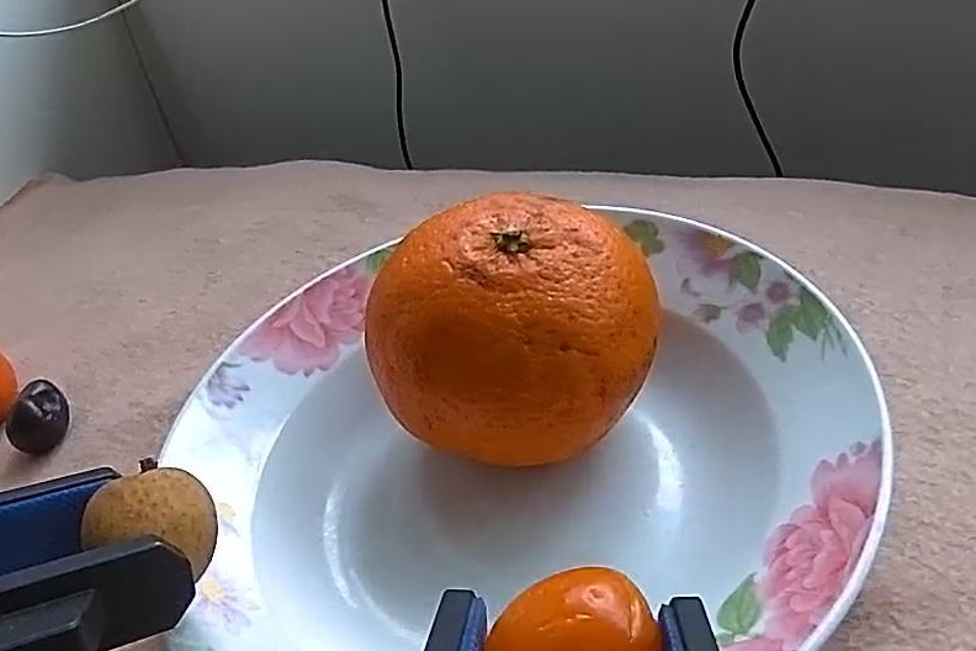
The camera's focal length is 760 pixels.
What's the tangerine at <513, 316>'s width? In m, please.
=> 0.067m.
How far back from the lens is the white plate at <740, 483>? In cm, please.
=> 17.2cm.
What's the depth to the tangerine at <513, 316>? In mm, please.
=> 159mm.
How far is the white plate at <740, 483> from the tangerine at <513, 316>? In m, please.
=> 0.065m.
